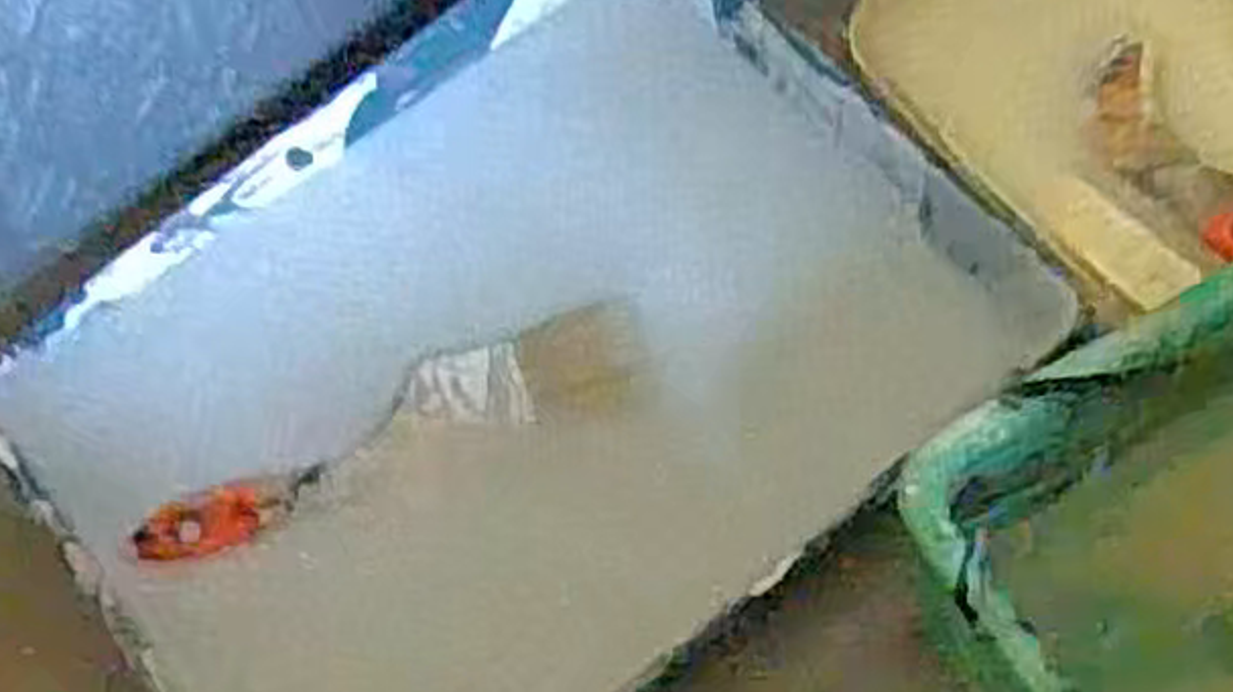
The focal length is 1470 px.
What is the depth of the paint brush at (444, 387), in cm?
58.4
